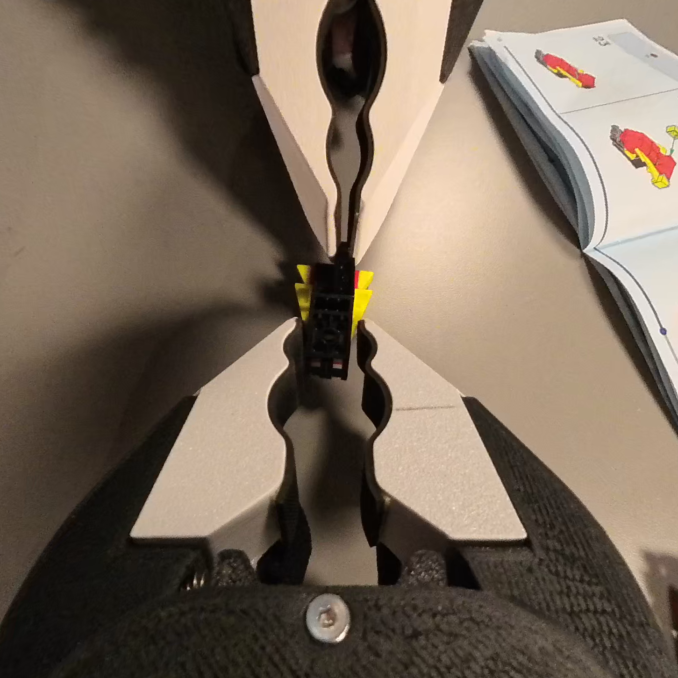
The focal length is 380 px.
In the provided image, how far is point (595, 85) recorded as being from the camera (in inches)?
7.75

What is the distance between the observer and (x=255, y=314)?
0.514ft

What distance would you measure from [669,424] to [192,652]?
188mm

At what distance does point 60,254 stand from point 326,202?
116 mm

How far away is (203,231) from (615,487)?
0.649 feet

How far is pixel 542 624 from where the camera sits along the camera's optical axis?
48mm

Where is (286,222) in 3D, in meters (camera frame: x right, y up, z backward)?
(-0.024, 0.053, -0.173)

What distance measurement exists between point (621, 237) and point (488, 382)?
9.8 centimetres

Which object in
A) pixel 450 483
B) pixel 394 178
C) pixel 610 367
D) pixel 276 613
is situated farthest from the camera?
pixel 610 367

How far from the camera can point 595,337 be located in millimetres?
166

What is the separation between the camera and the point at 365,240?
0.145m

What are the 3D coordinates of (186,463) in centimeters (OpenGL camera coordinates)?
(-3.2, -2.6, -7.6)

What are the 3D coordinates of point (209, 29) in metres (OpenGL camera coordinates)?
(-0.070, 0.165, -0.208)

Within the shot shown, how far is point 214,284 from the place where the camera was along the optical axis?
0.524 feet

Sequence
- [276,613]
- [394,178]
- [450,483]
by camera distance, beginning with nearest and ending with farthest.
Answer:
[276,613] < [450,483] < [394,178]

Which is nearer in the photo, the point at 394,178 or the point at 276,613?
the point at 276,613

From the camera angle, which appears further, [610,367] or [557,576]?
[610,367]

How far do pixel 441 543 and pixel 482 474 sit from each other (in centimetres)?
1.8

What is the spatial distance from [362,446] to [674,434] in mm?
127

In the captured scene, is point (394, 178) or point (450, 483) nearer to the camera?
point (450, 483)

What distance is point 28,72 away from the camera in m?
0.189

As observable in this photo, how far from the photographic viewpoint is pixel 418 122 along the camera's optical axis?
13.0 cm

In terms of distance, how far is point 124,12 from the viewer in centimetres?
20.8
